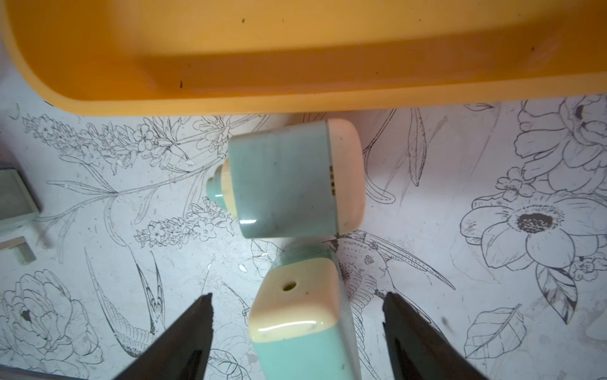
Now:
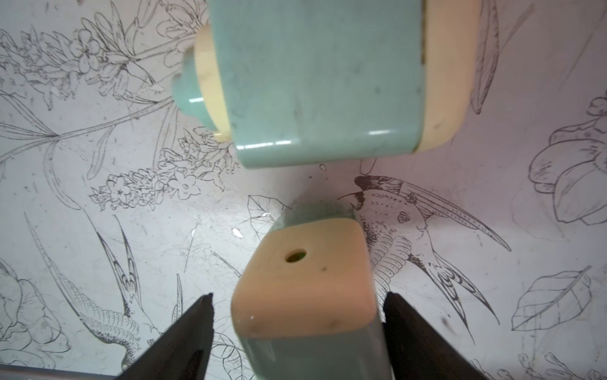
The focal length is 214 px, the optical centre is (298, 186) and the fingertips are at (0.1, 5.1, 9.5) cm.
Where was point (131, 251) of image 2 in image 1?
[161, 280]
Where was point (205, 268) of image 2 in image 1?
[216, 295]
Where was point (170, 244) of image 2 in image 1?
[191, 275]
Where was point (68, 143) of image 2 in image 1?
[124, 198]
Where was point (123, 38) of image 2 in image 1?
[170, 130]
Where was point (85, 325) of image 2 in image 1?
[118, 340]
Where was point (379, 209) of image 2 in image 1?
[350, 253]
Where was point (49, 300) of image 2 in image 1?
[92, 318]
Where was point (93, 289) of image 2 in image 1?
[128, 310]
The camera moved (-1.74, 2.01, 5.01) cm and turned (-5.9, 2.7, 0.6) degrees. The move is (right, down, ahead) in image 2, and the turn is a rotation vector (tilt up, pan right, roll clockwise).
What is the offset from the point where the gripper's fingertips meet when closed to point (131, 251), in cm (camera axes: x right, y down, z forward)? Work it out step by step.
Same point in image 1: (161, 280)
Lens distortion: small
Corrected for the turn = (161, 280) rotated by (5.9, -2.7, -0.6) degrees = (153, 259)
Shift in x = 153 - 131 = 22 px
Pixels from centre = 153 - 298 = -145 px
Depth = (focal length * move right - pixels from centre * move ahead) / shift = (214 * (-1.74) - (-145) * 5.01) / 22 = (-372.36 - (-726.45)) / 22 = 354.09 / 22 = 16.1 cm
Right of the camera ≈ -12.6 cm
Down from the camera ≈ 4.6 cm
From the fingertips = (right, down, depth) - fingertips = (-12.6, 4.6, 16.1) - (0.1, 5.1, 9.5) = (-12.7, -0.5, 6.6) cm
Between the fingers? no
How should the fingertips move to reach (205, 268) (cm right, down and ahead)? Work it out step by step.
Same point in image 1: (216, 295)
Lens distortion: small
Corrected for the turn = (216, 295) rotated by (5.9, -2.7, -0.6) degrees = (209, 271)
Shift in x = 209 - 205 = 4 px, too small to triangulate
Estimated depth ≈ 16.6 cm
Right of the camera ≈ -7.2 cm
Down from the camera ≈ 5.9 cm
From the fingertips = (right, down, depth) - fingertips = (-7.2, 5.9, 16.6) - (0.1, 5.1, 9.5) = (-7.3, 0.8, 7.1) cm
Between the fingers? no
